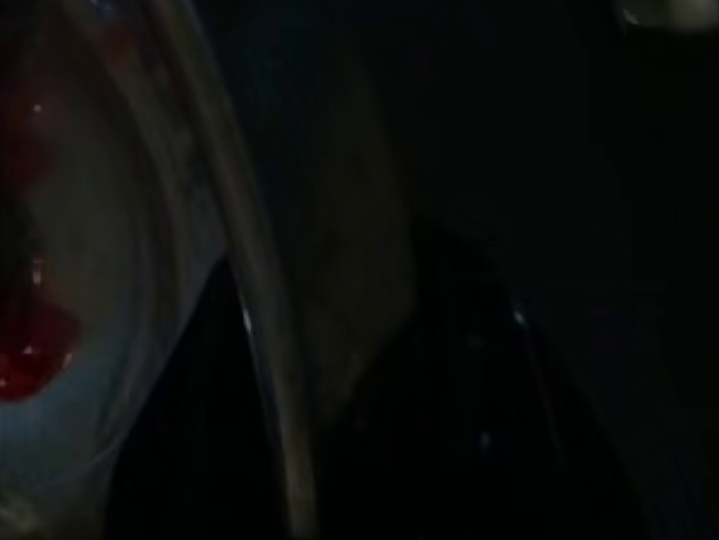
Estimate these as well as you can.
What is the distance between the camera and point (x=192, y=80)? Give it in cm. The depth is 6.2 cm.
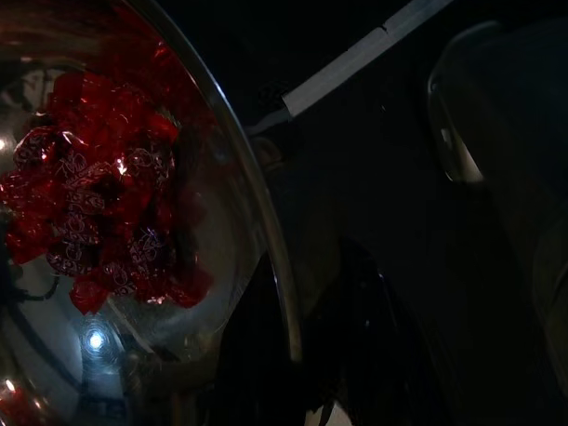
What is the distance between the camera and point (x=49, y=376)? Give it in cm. The depth is 16.5 cm.
